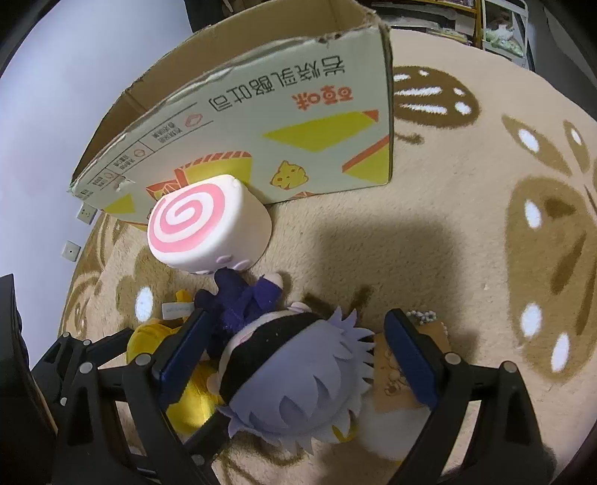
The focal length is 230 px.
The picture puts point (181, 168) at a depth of 11.8 centimeters.
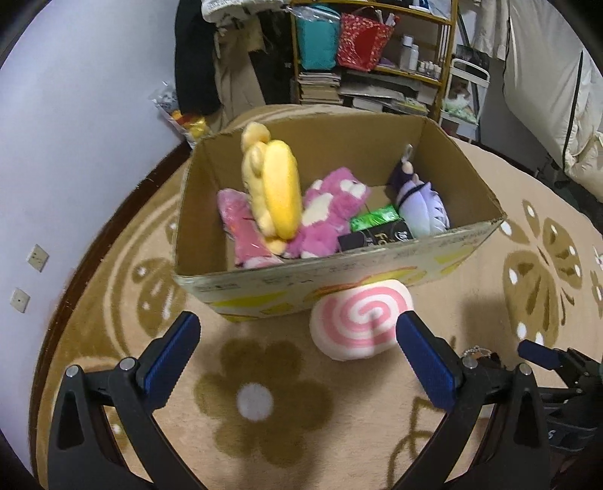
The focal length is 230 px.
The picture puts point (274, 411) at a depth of 16.2 centimeters.
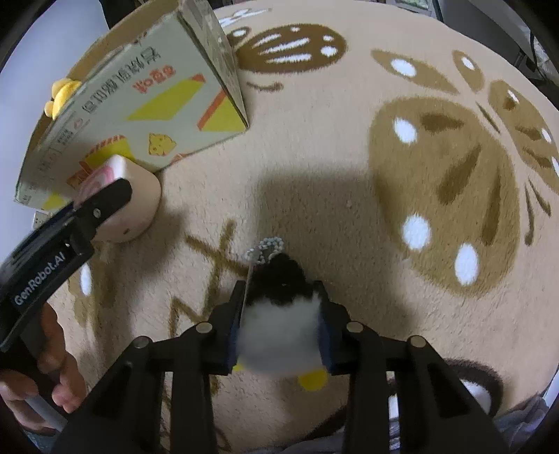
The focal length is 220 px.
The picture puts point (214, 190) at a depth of 14.8 centimeters.
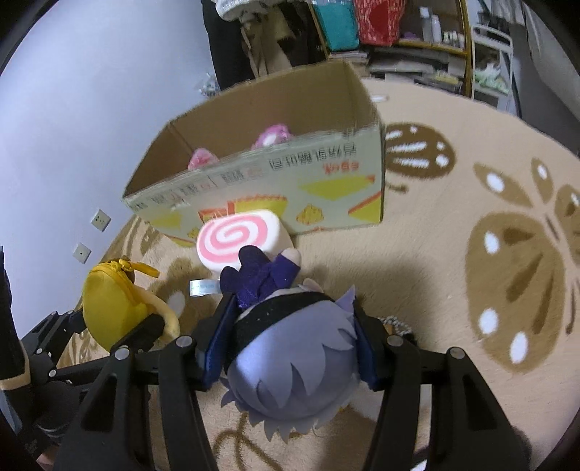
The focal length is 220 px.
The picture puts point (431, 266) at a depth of 16.3 centimeters.
